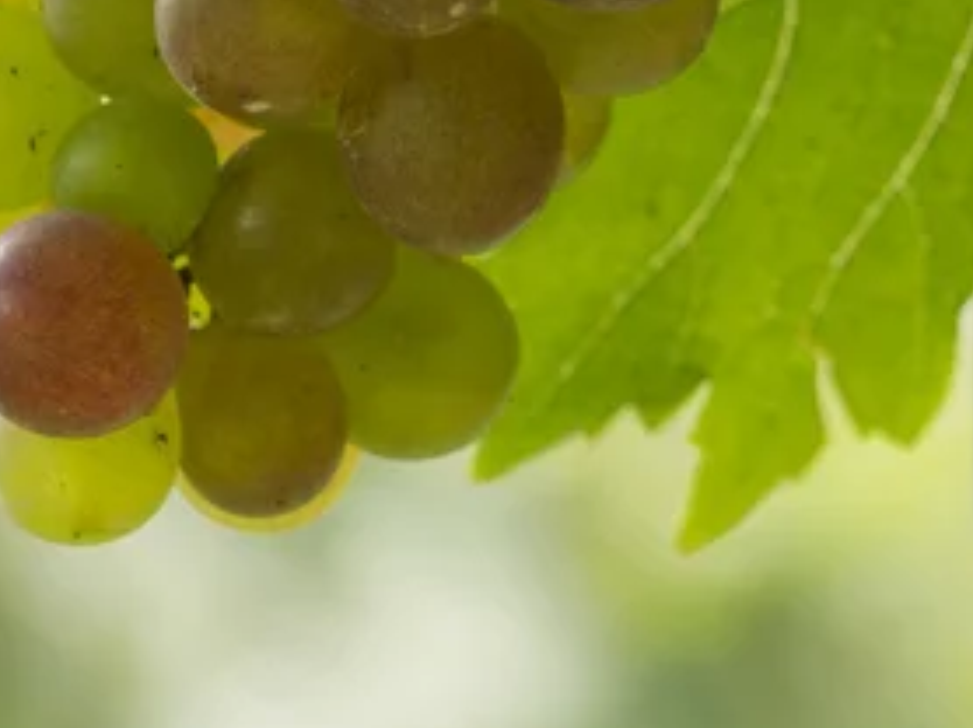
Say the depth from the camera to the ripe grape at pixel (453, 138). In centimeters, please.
26.7
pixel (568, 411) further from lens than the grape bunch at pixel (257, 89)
yes
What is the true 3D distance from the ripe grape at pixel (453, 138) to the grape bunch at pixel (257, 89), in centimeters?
1.6
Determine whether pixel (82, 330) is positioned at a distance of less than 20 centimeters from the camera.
no
